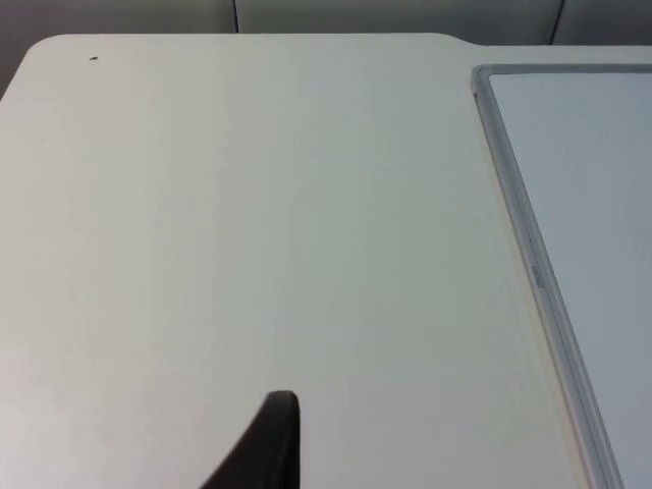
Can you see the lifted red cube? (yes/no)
no
Tell me the distance from the viewpoint to the spot at (305, 19).
~0.774 m
From this vantage point, how far off is the bare white table at pixel (254, 224)?
~0.526 m
How much distance separates the camera from the spot at (558, 400)?
~0.420 m
